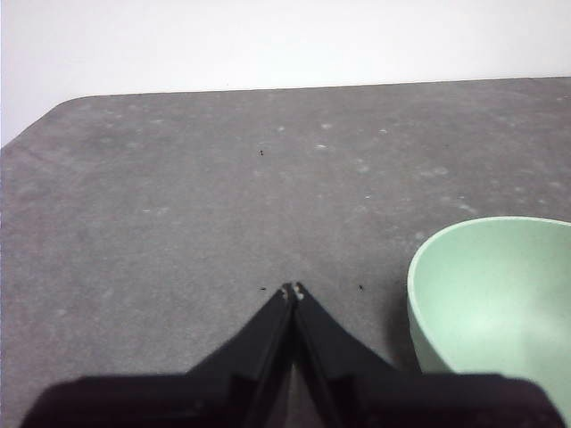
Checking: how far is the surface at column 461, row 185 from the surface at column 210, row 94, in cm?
They're about 48.8 centimetres apart.
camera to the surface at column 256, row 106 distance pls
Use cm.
It's 67.7 centimetres away.
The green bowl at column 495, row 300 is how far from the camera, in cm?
Close to 25.6 centimetres.
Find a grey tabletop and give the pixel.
column 197, row 205
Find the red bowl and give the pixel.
This image doesn't seem to have a red bowl in it.
